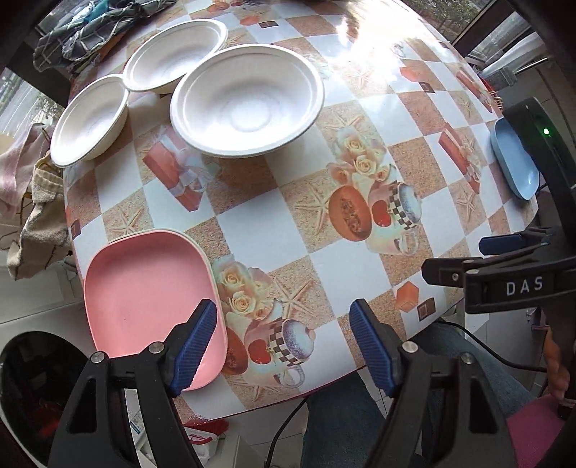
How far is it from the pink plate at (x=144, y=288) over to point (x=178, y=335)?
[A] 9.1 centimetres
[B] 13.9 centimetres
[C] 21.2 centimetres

B

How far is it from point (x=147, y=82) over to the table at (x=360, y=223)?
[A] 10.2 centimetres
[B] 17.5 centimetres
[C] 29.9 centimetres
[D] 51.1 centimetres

C

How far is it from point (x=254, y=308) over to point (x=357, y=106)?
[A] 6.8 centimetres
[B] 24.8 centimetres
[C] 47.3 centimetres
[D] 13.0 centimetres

B

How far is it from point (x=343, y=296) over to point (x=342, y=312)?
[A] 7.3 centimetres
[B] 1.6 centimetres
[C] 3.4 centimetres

B

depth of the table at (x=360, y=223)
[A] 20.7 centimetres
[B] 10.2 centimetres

A

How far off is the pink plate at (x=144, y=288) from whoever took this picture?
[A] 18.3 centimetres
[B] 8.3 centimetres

A

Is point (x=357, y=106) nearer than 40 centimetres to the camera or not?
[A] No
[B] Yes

B

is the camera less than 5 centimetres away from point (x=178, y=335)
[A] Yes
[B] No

B

